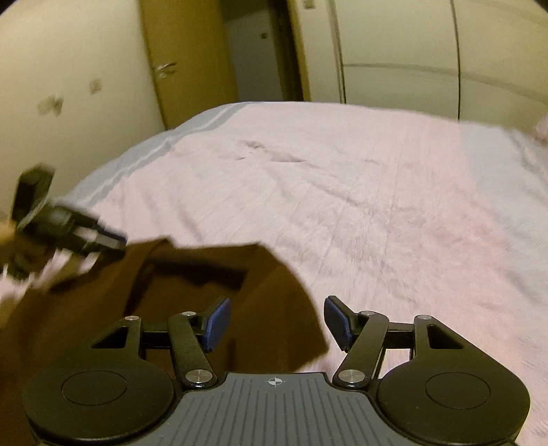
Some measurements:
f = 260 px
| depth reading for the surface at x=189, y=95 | 1.70 m |
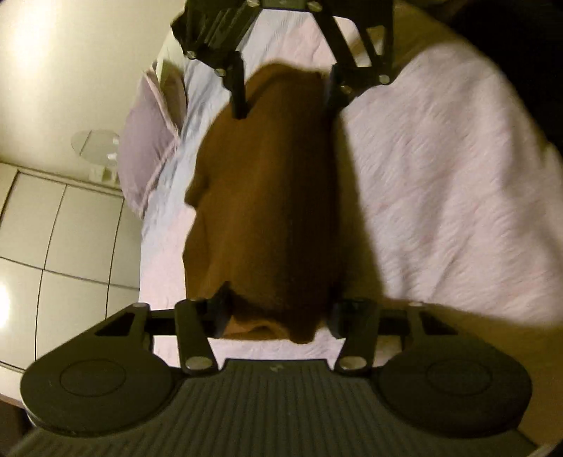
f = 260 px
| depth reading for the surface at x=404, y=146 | 0.12 m |
